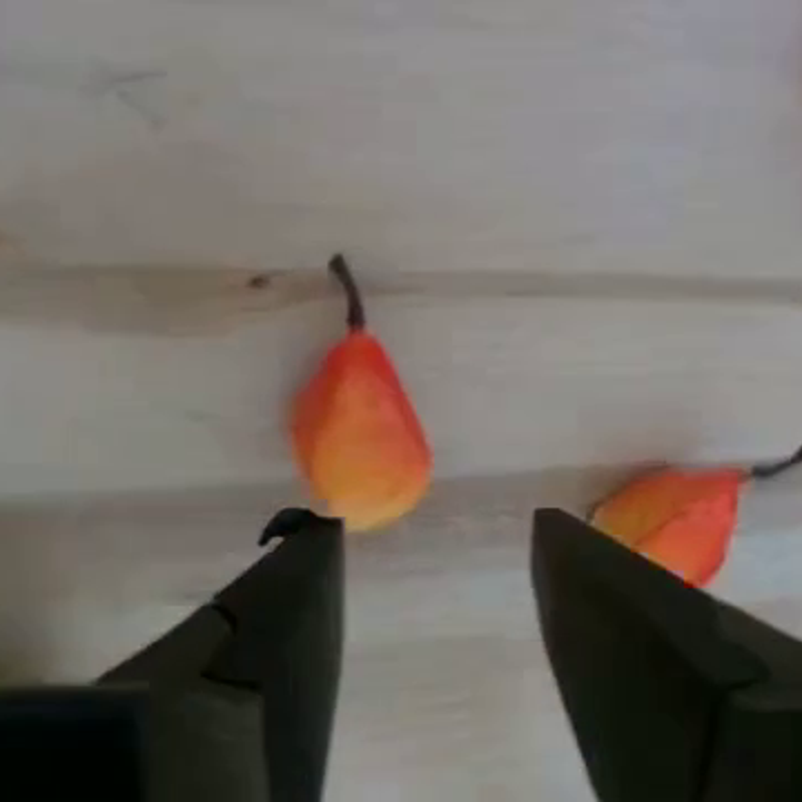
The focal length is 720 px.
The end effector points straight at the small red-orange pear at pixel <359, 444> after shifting 0.5 in left and 0.1 in up.
